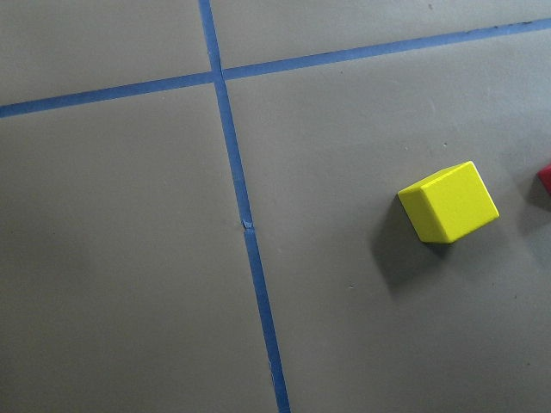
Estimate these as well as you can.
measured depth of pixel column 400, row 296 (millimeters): 351
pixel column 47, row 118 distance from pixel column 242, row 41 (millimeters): 178
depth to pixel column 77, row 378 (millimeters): 323
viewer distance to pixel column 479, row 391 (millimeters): 351
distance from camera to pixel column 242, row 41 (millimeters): 354
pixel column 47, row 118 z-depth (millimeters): 335
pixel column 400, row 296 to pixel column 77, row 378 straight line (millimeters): 278
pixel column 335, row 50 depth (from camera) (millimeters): 361
